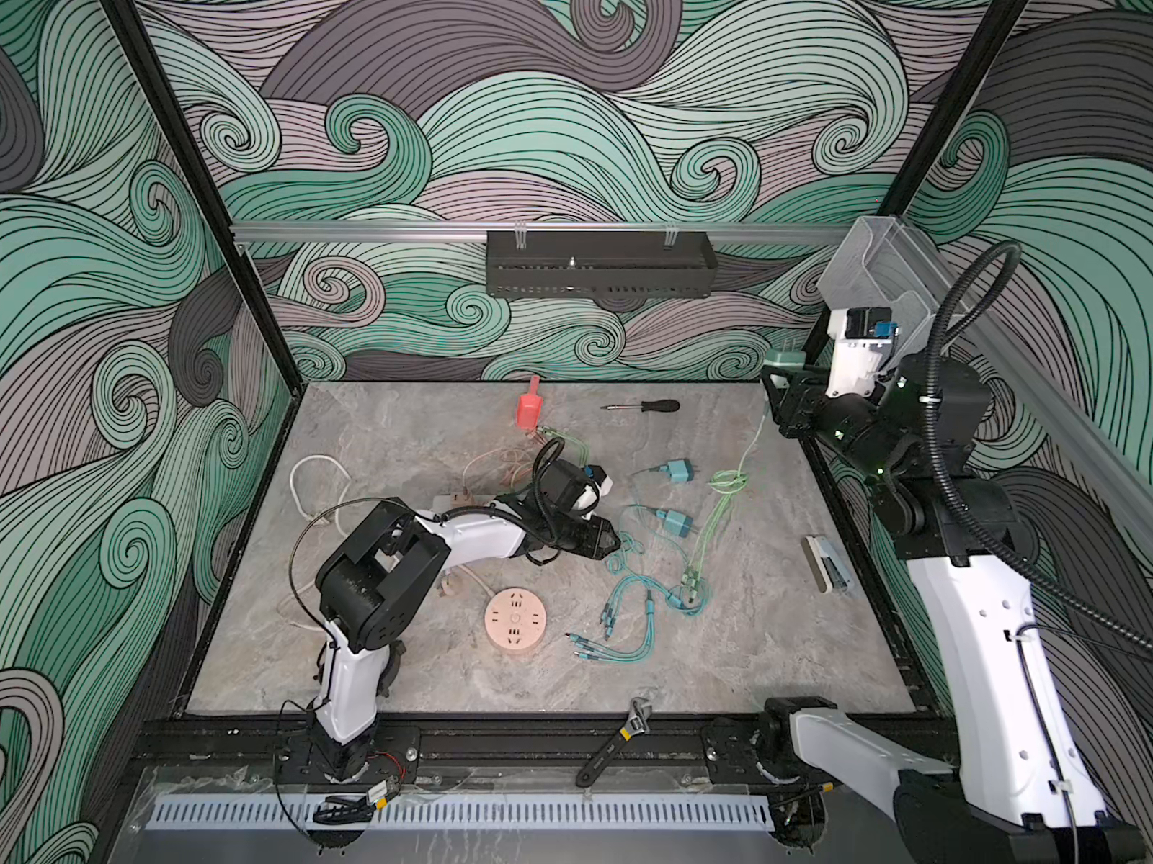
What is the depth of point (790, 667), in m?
0.834
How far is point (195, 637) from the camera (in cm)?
90.5
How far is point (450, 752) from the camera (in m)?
0.762
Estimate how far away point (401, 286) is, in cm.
108.2
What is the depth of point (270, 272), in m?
1.053
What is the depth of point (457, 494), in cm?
94.6
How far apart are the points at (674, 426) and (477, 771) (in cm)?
75.7
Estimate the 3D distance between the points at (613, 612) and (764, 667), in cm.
24.6
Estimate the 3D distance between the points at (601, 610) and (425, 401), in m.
0.603
